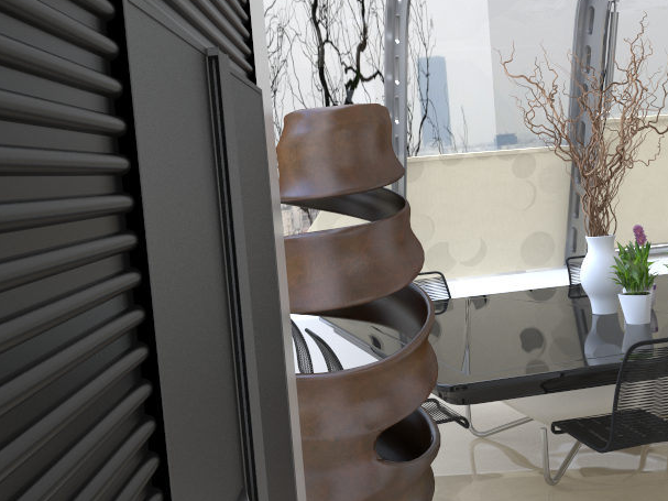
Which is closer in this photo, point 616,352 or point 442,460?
point 616,352

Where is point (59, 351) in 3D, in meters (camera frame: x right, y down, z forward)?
(-0.17, 0.06, 0.60)

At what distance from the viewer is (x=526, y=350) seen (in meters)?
4.49

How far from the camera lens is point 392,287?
2688 mm

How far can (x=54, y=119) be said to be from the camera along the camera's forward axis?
62 cm

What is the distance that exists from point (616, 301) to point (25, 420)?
16.7 ft

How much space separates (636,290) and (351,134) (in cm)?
320

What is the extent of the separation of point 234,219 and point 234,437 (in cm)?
28

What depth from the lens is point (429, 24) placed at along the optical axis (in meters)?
7.24

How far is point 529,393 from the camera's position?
405 centimetres

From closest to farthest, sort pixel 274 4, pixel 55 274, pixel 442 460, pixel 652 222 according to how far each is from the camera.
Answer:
1. pixel 55 274
2. pixel 442 460
3. pixel 274 4
4. pixel 652 222

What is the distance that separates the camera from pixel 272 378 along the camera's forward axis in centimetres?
163

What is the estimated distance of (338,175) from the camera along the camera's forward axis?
8.83ft

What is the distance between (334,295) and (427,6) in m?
4.94

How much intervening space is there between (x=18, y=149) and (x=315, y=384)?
220cm

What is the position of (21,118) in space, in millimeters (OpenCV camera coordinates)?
(-178, -75, 564)

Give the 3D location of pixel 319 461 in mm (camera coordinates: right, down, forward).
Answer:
(-40, 601, 2777)

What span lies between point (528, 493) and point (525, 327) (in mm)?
864

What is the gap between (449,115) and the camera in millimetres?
7520

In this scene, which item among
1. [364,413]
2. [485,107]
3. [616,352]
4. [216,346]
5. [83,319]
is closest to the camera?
[83,319]

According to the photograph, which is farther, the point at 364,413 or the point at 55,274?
the point at 364,413

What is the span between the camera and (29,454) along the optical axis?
52 centimetres

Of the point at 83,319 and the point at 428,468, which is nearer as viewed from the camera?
the point at 83,319
